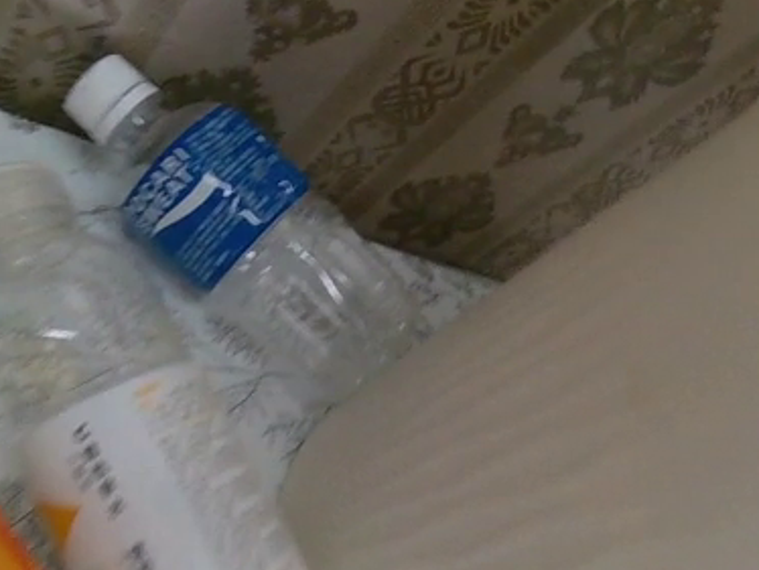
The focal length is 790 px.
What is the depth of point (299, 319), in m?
0.35
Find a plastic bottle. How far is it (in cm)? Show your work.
Position in the image: (218, 205)
Edge pixels: (183, 274), (294, 164)
Size in pixels = sqrt((294 - 183)^2 + (274 - 164)^2) = 156 px
Actual size: about 6.3 cm
Distance = focal length * actual size / size in pixels = 790 * 6.3 / 156 = 31.9 cm
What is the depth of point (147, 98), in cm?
30.4
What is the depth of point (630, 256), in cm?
20.9
